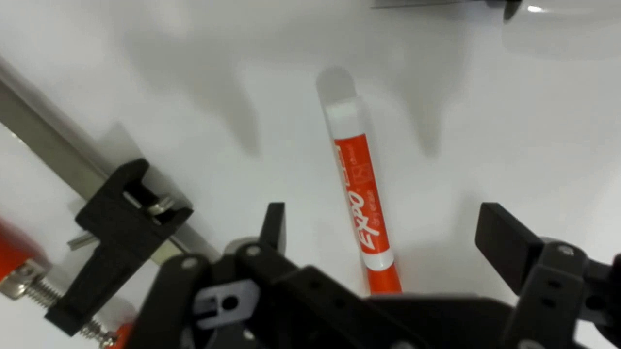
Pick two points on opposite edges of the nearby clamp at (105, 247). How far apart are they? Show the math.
Physical size ~ 4.0 cm
Edge pixels: (75, 218), (133, 275)
Size in pixels = sqrt((133 - 75)**2 + (275 - 218)**2) = 81 px
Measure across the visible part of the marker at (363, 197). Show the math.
Physical size ~ 1.6 cm
Edge pixels: (348, 201), (378, 194)
Size in pixels = sqrt((378 - 348)**2 + (201 - 194)**2) = 31 px
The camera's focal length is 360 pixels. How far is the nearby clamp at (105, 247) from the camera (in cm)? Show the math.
Distance from the camera = focal length * physical size / size in pixels = 360 * 4.0 / 81 = 17.8 cm
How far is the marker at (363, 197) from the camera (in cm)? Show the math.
Distance from the camera = focal length * physical size / size in pixels = 360 * 1.6 / 31 = 18.6 cm
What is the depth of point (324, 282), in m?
0.092
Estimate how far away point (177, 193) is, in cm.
19.4
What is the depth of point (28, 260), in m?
0.197
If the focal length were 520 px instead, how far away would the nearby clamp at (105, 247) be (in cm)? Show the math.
Distance from the camera = focal length * physical size / size in pixels = 520 * 4.0 / 81 = 25.7 cm
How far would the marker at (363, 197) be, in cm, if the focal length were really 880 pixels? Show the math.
Distance from the camera = focal length * physical size / size in pixels = 880 * 1.6 / 31 = 45.4 cm
